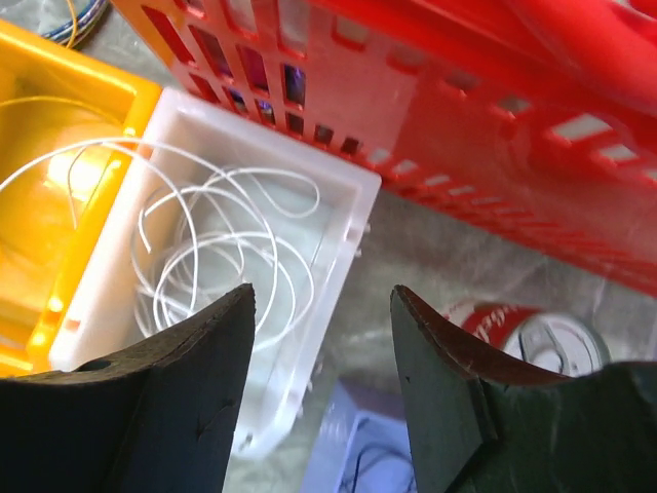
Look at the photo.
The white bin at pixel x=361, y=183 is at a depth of 21 cm.
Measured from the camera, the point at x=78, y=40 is 26 cm away.
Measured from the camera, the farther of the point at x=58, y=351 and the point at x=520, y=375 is the point at x=58, y=351.
